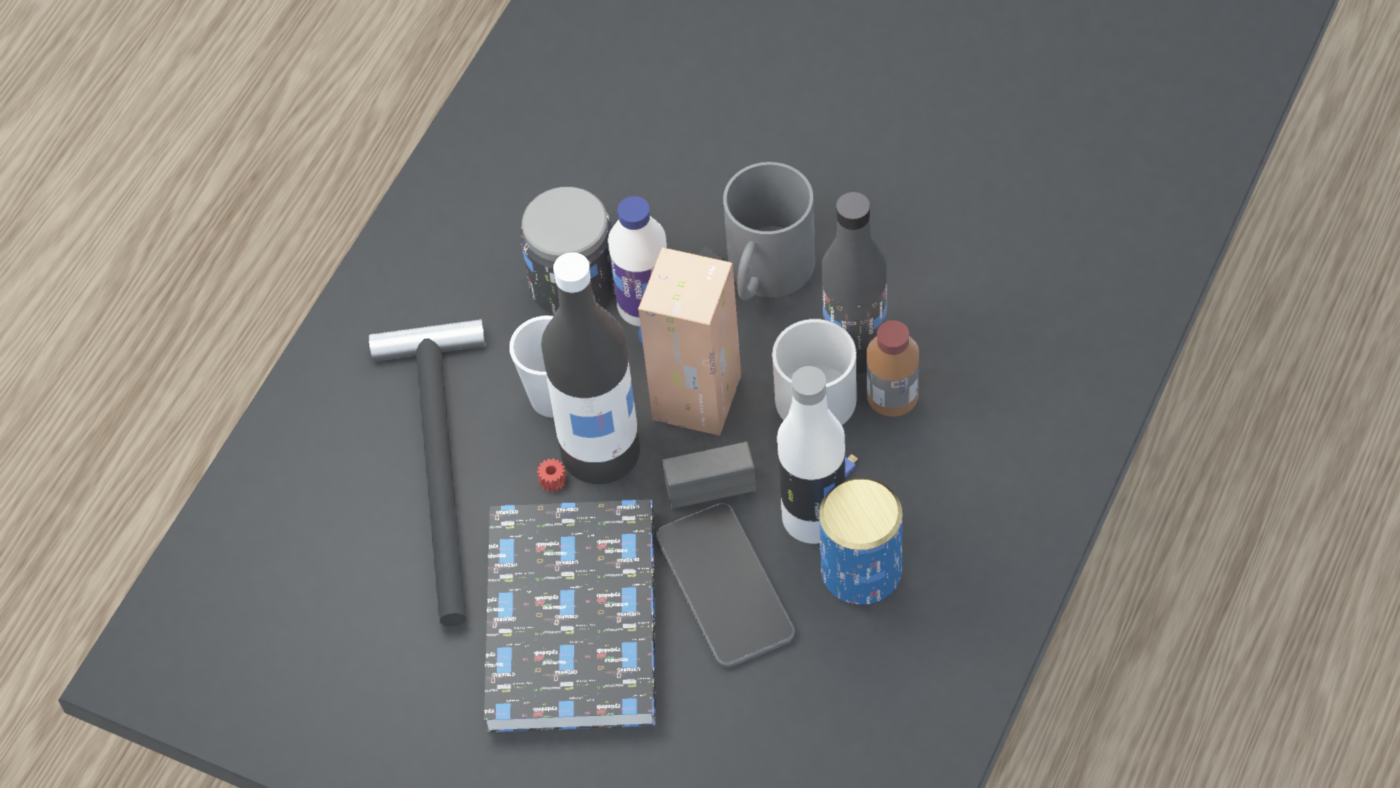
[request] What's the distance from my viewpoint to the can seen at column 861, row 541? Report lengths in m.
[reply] 2.51 m
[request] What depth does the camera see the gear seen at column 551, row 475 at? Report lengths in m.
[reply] 2.67 m
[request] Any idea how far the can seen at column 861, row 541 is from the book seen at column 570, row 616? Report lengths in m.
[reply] 0.28 m
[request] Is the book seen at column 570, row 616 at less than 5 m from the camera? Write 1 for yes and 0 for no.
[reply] 1
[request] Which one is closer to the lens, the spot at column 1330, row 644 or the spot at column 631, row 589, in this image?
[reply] the spot at column 631, row 589
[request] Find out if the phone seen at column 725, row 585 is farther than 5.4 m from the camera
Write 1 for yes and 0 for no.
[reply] 0
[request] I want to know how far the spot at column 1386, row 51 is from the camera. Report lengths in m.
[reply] 3.68 m
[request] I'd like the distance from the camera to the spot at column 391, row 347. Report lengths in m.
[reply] 2.76 m
